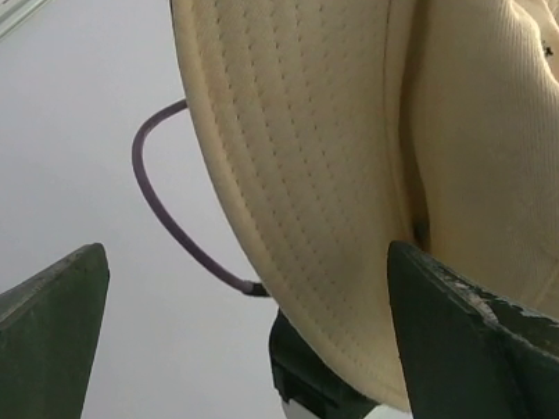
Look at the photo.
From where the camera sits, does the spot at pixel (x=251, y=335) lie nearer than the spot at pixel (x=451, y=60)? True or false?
False
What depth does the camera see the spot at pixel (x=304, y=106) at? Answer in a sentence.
Its depth is about 5.3 inches.
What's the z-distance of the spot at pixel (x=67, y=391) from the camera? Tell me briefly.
About 4.5 inches.
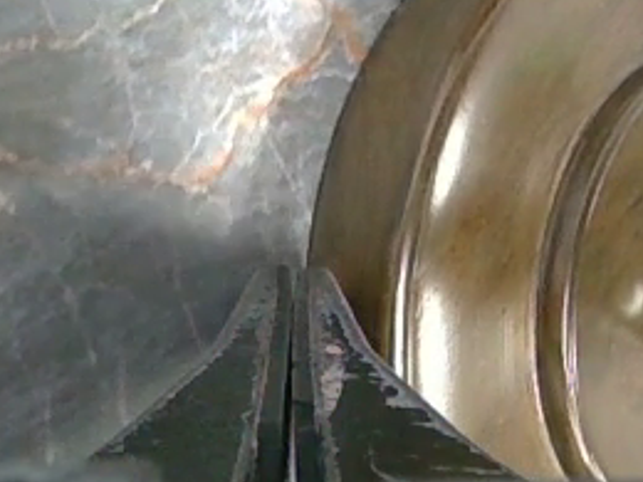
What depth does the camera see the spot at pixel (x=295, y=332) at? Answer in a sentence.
Its depth is about 5.2 inches.
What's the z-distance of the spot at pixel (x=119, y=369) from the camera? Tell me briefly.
About 5.4 inches.
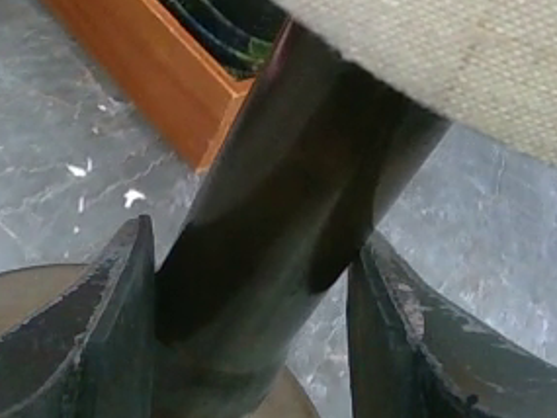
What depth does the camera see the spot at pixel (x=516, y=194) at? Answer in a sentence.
Its depth is about 17.1 inches.
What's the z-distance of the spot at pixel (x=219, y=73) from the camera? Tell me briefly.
About 12.2 inches.
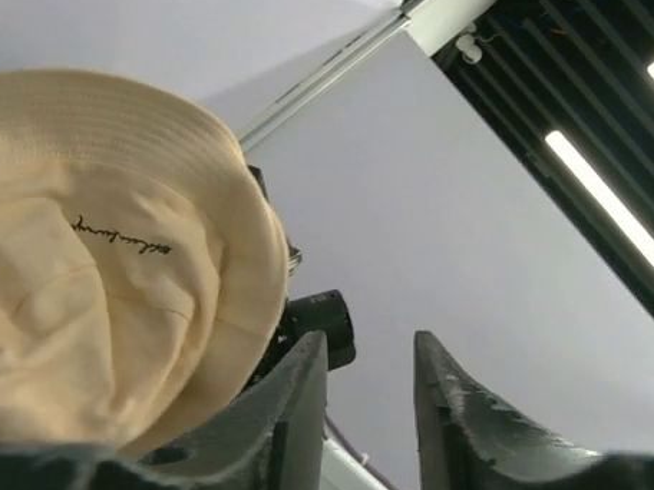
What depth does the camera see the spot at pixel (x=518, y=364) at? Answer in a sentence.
Its depth is about 36.5 inches.
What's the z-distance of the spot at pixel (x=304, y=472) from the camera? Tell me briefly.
About 3.7 inches.
